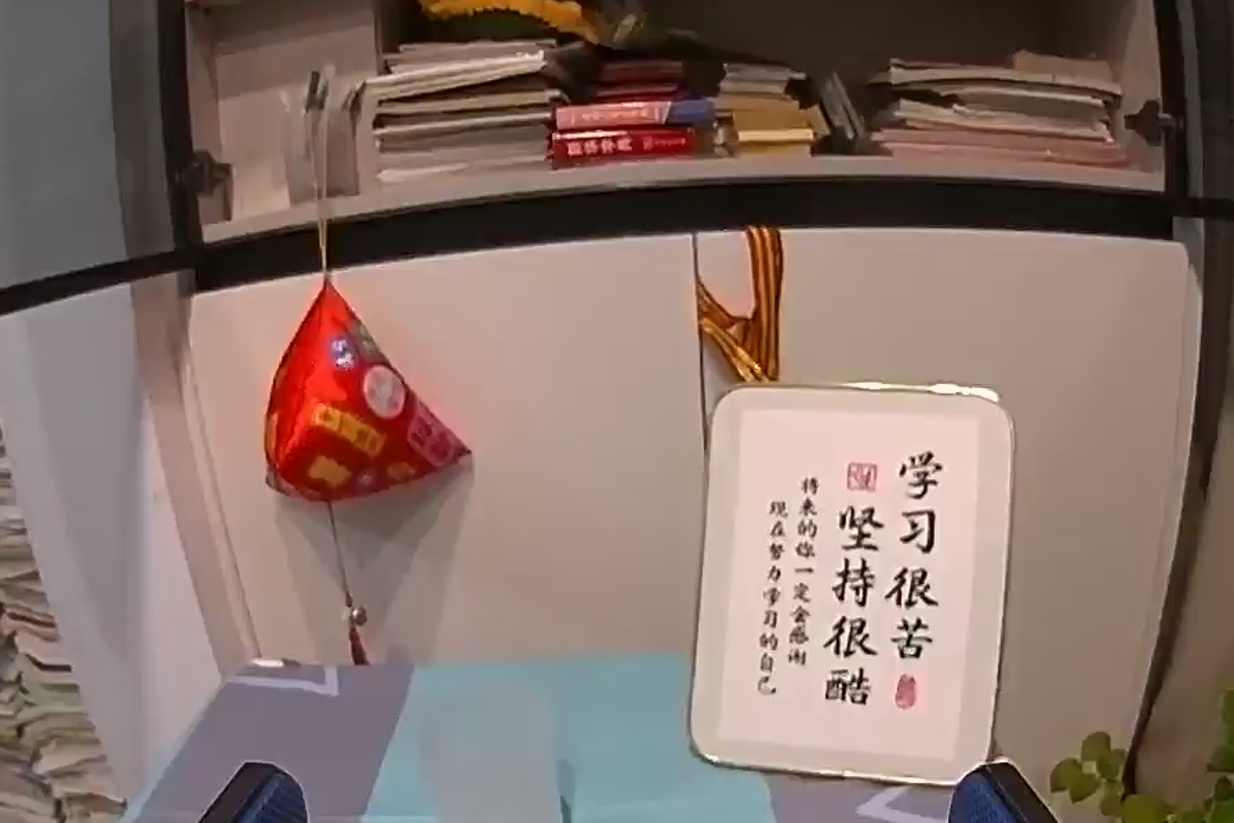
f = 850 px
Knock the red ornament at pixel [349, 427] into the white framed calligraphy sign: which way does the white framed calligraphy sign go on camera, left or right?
right
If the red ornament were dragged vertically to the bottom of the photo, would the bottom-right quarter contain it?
no
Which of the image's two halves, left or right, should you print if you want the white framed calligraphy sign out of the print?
left
